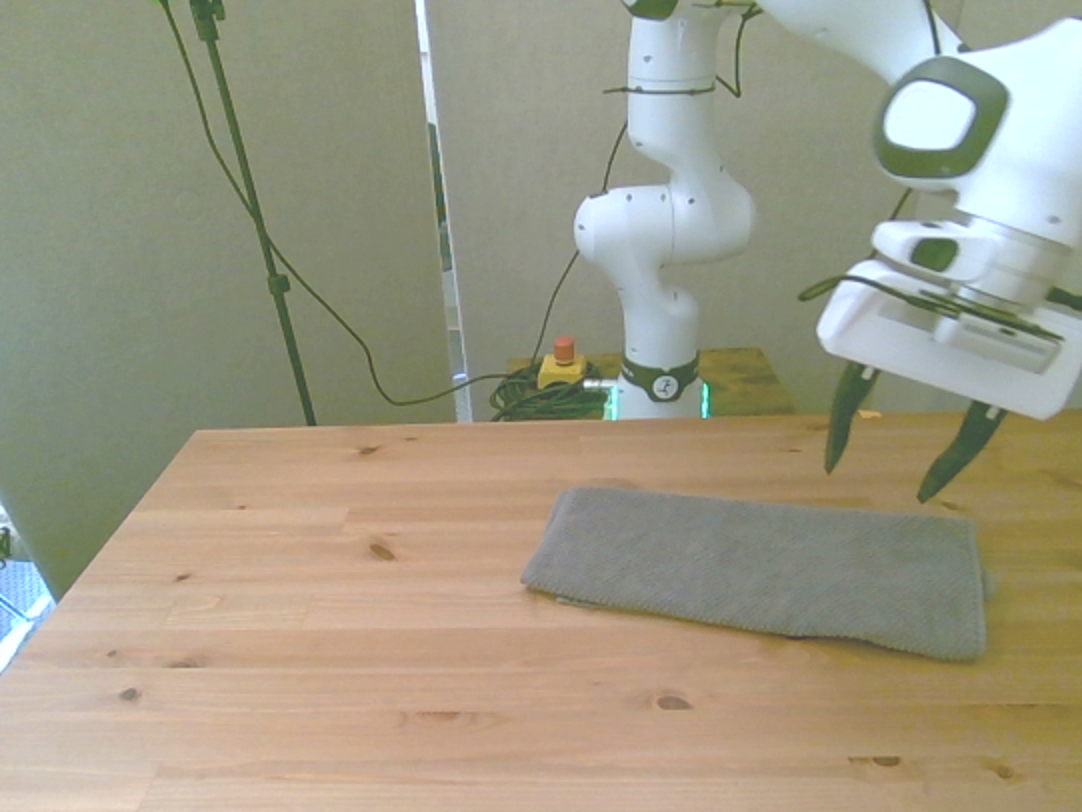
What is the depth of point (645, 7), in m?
0.812
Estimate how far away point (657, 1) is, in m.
0.798
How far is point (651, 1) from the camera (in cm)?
80.1
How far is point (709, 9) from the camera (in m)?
0.821
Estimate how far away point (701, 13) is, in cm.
82.6
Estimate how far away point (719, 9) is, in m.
0.825
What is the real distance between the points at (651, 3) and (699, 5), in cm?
5.2
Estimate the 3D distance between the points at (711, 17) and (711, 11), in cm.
1.3
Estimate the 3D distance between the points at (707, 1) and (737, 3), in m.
0.038
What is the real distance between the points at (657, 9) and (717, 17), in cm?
7.9
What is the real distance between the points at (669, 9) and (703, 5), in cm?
3.8
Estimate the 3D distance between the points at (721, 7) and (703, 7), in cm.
2.1
